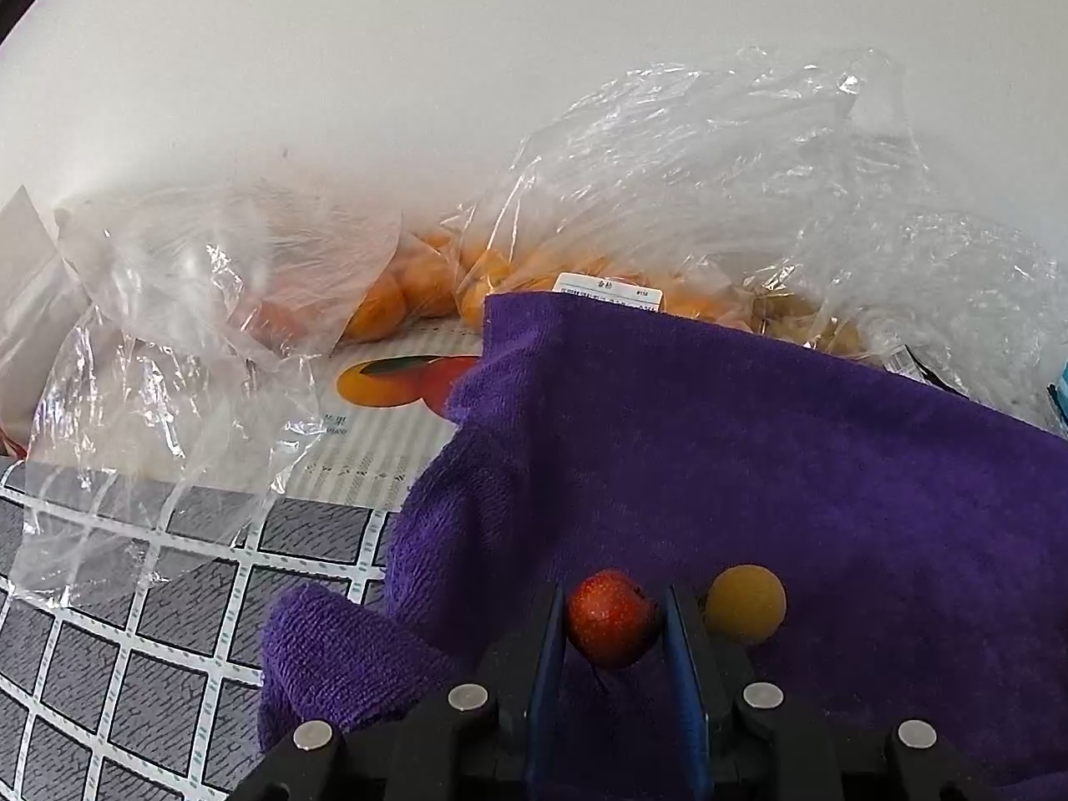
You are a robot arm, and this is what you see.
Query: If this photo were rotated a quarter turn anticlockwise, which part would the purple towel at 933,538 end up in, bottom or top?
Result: top
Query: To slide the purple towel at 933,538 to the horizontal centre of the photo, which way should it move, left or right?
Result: left
